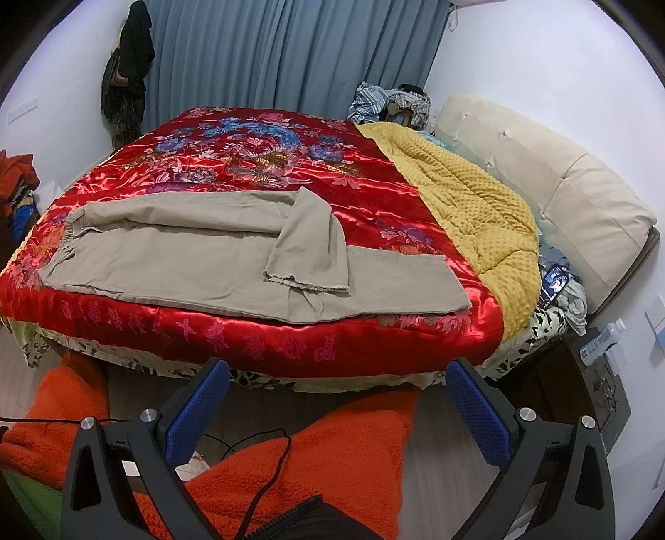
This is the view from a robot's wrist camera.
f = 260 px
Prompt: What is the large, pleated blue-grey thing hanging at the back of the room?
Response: A curtain

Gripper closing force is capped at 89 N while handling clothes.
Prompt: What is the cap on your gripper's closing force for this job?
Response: My closing force is capped at 89 N.

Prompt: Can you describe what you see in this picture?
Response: A pair of khaki trousers is laid out with one leg folded over on a bed with a shiny red floral cover, while someone in fuzzy orange clothing is in front of it and two gripper jaws with blue pads show at the bottom.

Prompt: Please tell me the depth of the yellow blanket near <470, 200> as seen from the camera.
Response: Estimated at 33.5 in.

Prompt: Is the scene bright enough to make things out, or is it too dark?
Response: Bright enough, clearly lit

